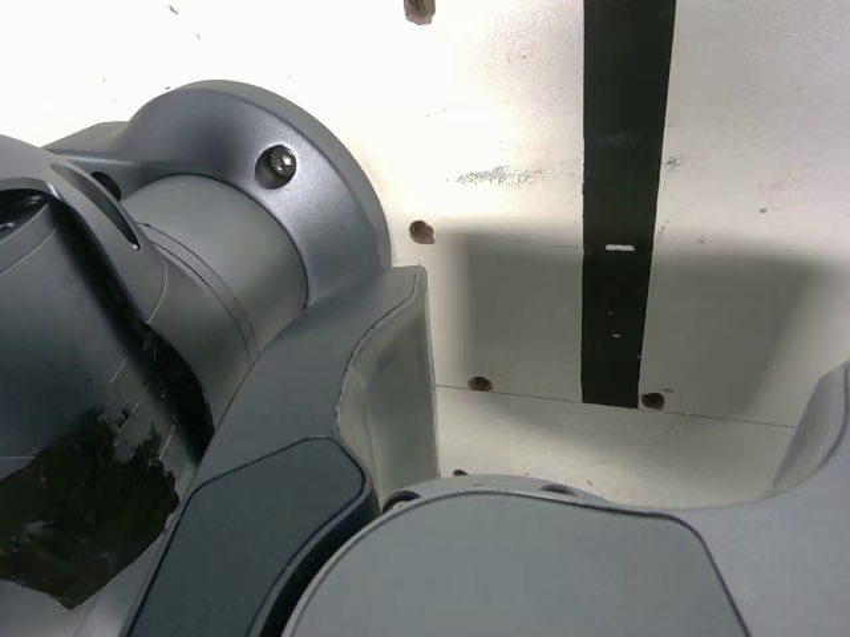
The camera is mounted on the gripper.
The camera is 14.4 centimeters above the table.
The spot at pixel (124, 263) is 7.8 centimeters above the table.
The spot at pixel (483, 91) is 0.0 centimeters above the table.
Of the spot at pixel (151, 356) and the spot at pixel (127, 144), the spot at pixel (127, 144) is lower.
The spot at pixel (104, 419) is 10.0 centimeters above the table.
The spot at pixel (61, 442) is 10.8 centimeters above the table.
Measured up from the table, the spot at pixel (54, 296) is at 9.3 centimeters.
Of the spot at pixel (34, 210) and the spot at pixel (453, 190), the spot at pixel (453, 190) is lower.
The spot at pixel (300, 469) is 11.0 centimeters above the table.
